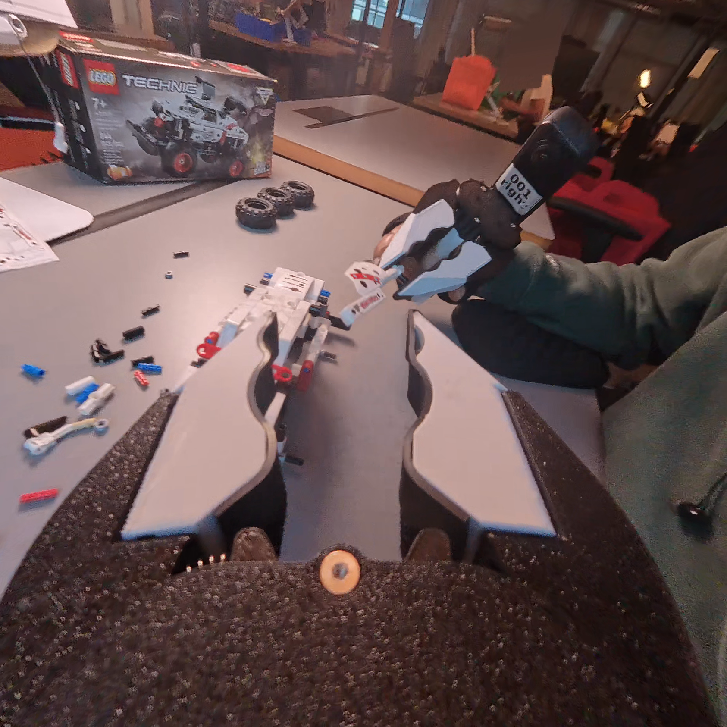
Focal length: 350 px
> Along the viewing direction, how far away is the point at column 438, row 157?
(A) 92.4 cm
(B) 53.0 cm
A
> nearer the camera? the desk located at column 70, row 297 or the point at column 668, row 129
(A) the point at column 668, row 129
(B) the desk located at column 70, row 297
B
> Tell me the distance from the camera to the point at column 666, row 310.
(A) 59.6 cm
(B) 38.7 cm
B
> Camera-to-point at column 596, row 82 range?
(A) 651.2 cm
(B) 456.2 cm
B
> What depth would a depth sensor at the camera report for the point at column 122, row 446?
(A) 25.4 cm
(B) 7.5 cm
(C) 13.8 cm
B
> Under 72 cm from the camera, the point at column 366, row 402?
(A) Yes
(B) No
A
